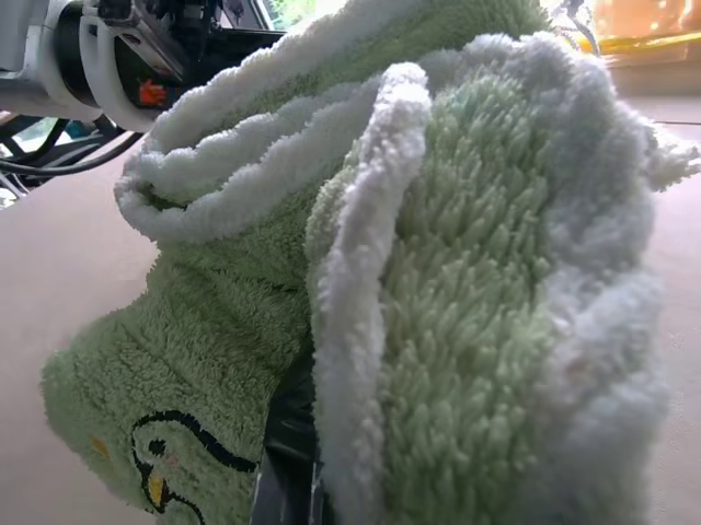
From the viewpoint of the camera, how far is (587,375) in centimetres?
4.7

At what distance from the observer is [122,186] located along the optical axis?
0.096m

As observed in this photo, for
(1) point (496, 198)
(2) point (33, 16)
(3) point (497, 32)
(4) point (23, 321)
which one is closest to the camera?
(1) point (496, 198)

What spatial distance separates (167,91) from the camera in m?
0.176

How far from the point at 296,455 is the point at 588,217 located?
5.1 centimetres

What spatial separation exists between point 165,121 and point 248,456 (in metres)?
0.074

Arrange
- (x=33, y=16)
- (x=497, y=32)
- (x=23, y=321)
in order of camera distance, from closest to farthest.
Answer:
(x=497, y=32) < (x=33, y=16) < (x=23, y=321)

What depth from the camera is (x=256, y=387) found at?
0.086 m

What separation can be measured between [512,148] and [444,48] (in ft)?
0.108

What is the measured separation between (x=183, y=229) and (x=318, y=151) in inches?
1.26

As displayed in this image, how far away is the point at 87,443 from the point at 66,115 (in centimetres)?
17.8

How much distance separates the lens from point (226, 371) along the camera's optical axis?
0.088m

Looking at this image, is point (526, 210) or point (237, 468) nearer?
point (526, 210)

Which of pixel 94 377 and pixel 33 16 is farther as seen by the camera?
pixel 33 16

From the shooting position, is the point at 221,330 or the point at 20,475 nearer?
the point at 221,330

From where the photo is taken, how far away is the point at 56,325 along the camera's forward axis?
290 millimetres

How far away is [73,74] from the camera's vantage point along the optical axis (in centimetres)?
18.8

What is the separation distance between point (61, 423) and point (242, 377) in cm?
4.2

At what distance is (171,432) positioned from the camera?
86 mm

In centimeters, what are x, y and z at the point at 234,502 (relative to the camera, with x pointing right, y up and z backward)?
(-2.1, -4.5, -8.1)

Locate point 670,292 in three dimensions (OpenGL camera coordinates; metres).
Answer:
(0.114, -0.010, -0.152)

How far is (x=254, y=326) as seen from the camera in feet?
0.294

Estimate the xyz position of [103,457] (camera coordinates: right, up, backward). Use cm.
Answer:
(-5.1, -4.0, -8.8)
